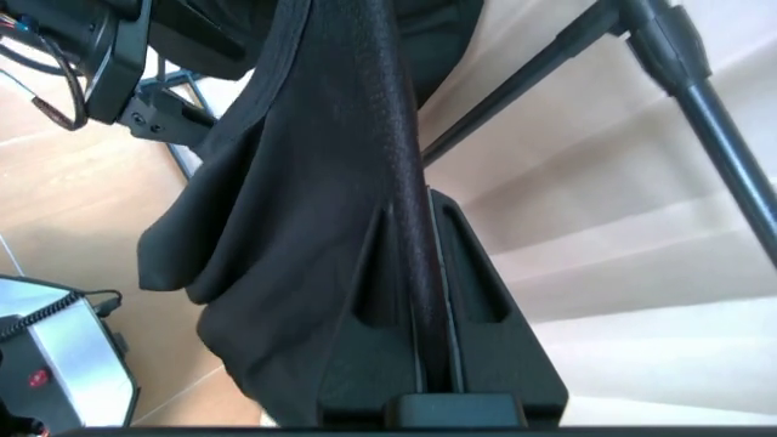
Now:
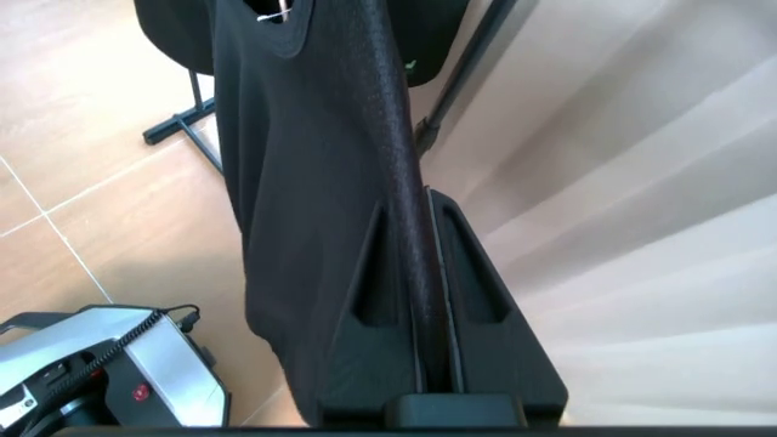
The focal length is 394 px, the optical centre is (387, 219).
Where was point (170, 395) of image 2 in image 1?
[71, 383]
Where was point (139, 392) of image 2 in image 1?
[36, 377]
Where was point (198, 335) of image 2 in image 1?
[114, 320]
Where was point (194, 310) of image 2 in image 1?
[116, 296]
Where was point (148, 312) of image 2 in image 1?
[64, 293]
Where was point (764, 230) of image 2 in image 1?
[650, 327]
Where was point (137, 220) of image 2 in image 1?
[68, 184]
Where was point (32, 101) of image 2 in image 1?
out of view
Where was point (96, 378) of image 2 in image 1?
out of view
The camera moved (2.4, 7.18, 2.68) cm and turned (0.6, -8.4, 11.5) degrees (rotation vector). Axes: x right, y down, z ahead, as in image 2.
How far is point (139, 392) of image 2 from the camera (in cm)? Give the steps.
Match in image 1: (36, 377)
Lens distortion: small
With the camera's turn undone = (36, 377) rotated by (-0.6, 8.4, -11.5) degrees = (160, 420)
Parallax in y = 420 − 392 = 28 px
Pixels from centre = 420 − 219 = 201 px
Depth = (focal length × move down − pixels from centre × move ahead) / parallax = (394 × 7.18 − 201 × 2.68) / 28 = (2828.92 − 538.68) / 28 = 2290.24 / 28 = 81.8 cm
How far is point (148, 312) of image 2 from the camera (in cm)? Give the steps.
Match in image 1: (64, 293)
Lens distortion: small
With the camera's turn undone = (64, 293) rotated by (-0.6, 8.4, -11.5) degrees = (169, 342)
Parallax in y = 342 − 312 = 30 px
Pixels from centre = 342 − 219 = 123 px
Depth = (focal length × move down − pixels from centre × move ahead) / parallax = (394 × 7.18 − 123 × 2.68) / 30 = (2828.92 − 329.64) / 30 = 2499.28 / 30 = 83.3 cm
